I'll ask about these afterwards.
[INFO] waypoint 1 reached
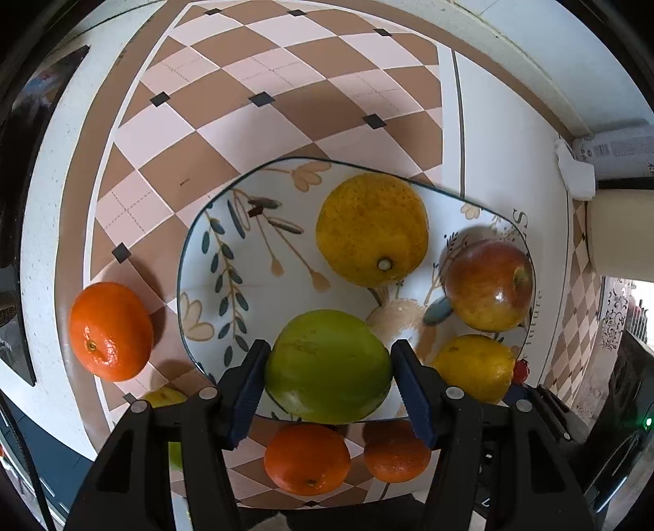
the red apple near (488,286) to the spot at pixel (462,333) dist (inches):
2.9
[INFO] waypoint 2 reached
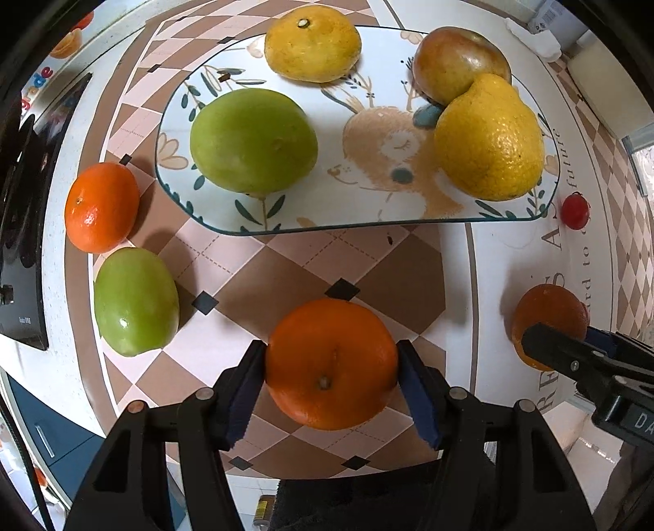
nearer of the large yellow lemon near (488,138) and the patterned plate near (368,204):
large yellow lemon
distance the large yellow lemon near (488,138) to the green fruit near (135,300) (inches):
6.9
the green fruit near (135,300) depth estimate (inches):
3.7
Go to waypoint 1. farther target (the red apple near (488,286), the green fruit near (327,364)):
red apple
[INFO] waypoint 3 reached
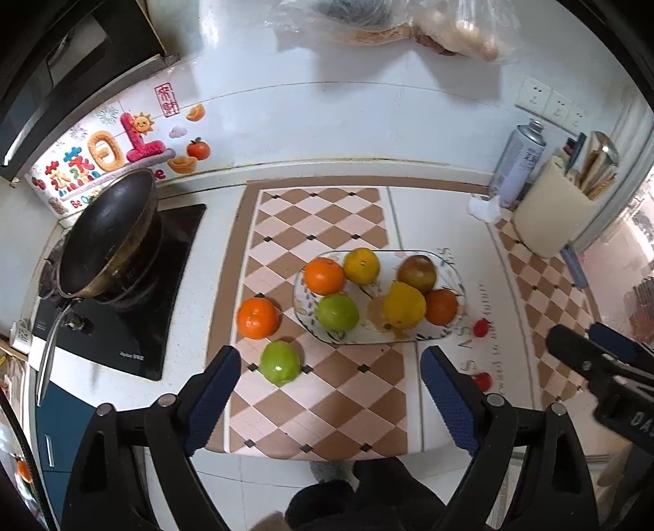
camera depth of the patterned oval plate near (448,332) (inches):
13.5
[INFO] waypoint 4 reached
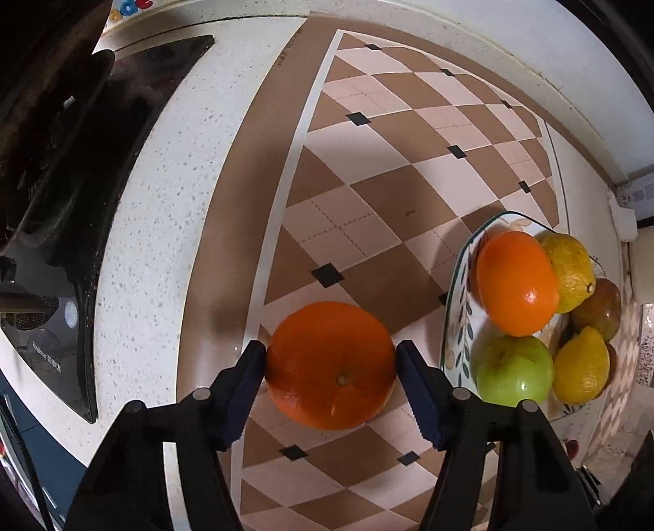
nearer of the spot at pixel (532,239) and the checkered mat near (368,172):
spot at pixel (532,239)
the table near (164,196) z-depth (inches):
5.5
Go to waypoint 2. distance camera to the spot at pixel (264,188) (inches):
4.0
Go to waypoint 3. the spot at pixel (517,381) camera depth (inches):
12.4
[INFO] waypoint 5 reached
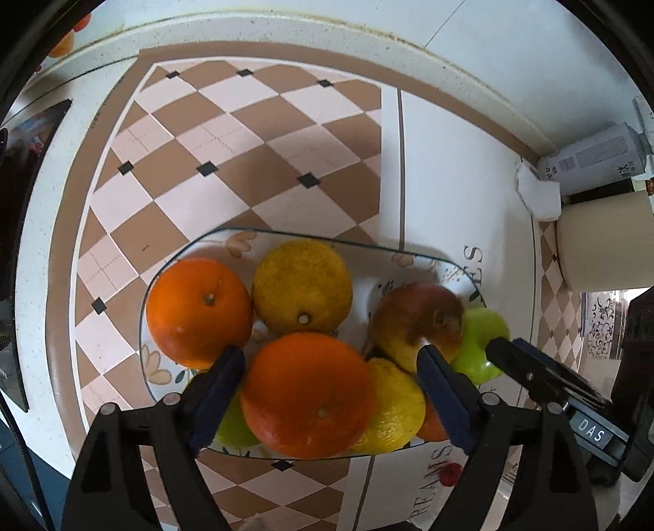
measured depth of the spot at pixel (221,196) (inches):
6.7
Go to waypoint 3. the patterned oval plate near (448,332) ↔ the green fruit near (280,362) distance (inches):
9.7
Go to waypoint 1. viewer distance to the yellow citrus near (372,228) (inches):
4.0
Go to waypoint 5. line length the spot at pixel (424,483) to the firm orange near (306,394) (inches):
9.9
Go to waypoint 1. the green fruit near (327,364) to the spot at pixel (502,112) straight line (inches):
11.8
